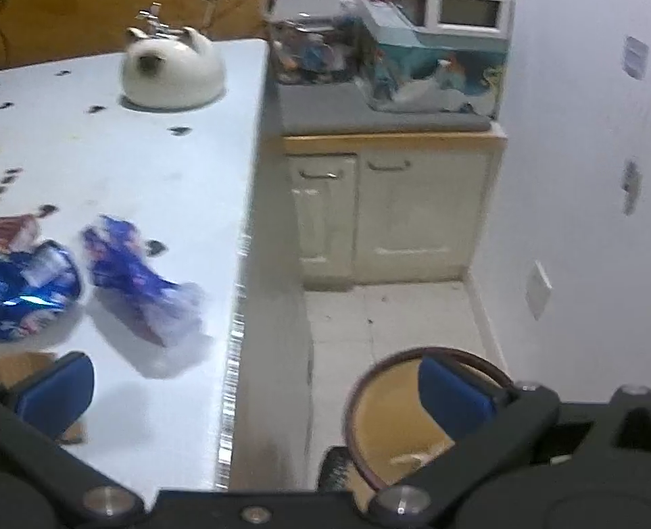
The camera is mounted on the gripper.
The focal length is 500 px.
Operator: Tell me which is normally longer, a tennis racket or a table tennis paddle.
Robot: A tennis racket is normally longer than a table tennis paddle.
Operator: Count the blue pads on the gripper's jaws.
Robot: There are two blue pads on the gripper's jaws.
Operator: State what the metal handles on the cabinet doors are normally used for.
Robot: They are used for pulling the cabinet doors open and pushing them closed.
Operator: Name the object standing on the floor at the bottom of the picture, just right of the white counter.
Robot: It is a tan bin with a dark brown rim.
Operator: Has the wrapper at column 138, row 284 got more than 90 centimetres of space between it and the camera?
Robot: No.
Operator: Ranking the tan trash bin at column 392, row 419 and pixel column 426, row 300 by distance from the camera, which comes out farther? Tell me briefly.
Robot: Pixel column 426, row 300 is more distant.
